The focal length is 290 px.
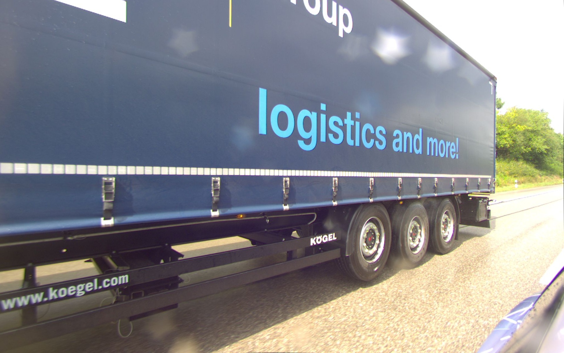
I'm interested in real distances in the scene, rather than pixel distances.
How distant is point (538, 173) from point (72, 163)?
250ft

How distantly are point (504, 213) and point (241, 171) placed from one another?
1253cm

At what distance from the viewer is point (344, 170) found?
3224 mm

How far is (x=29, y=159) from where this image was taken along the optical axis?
4.93 feet

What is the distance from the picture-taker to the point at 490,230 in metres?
7.64

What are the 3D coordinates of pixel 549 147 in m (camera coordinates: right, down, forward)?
(68.72, -6.26, 73.78)

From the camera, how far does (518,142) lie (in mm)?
55192

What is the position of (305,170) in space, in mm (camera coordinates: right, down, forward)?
(258, -25, 2767)

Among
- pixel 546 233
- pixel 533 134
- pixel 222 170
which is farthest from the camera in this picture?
pixel 533 134

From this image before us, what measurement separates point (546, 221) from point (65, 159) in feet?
40.4

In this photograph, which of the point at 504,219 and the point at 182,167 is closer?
the point at 182,167

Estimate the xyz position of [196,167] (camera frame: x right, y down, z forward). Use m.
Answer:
(-0.59, -0.04, 2.09)

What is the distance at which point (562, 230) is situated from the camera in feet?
25.3

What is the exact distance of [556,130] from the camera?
7417 cm

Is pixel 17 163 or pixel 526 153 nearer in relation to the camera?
pixel 17 163

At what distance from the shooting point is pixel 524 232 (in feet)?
24.2

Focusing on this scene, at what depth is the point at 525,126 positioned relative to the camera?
62.9 meters

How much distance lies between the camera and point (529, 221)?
912cm

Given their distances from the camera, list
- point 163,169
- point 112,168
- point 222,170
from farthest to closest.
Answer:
point 222,170 > point 163,169 > point 112,168

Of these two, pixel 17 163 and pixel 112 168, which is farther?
pixel 112 168

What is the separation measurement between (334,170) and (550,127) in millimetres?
90746

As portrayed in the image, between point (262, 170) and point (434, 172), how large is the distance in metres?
3.68

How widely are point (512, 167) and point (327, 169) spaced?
56.9 m
